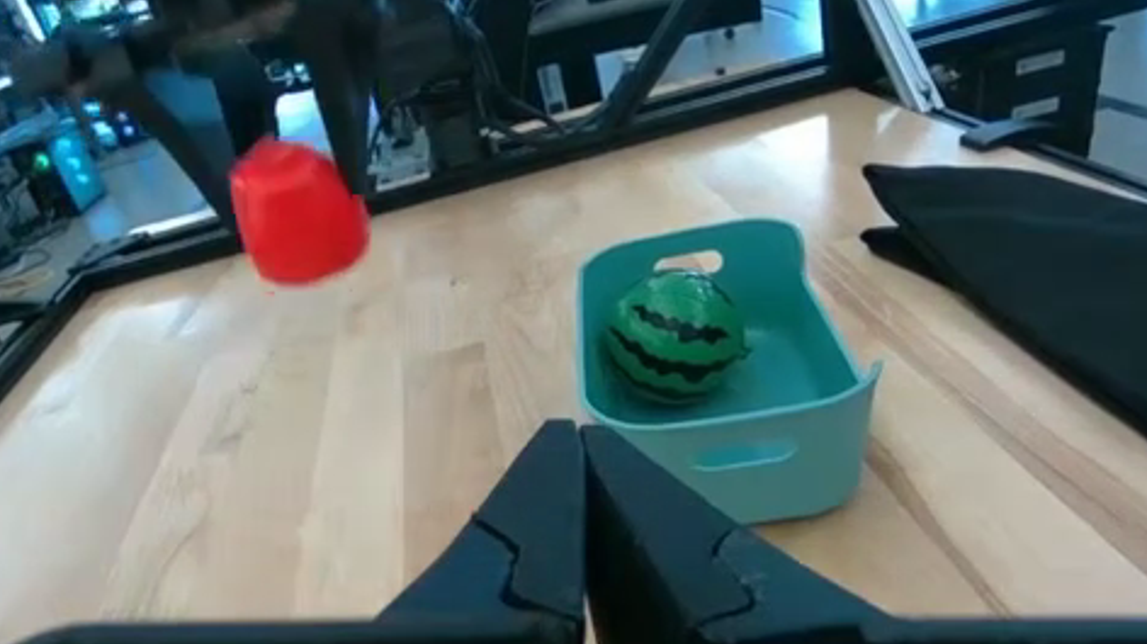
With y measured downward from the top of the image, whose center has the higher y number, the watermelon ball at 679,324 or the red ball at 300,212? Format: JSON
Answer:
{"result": "the watermelon ball"}
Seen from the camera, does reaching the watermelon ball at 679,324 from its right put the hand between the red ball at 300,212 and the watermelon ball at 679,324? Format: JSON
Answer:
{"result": "no"}
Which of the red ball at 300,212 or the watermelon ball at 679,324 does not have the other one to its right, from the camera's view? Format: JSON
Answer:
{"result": "the watermelon ball"}
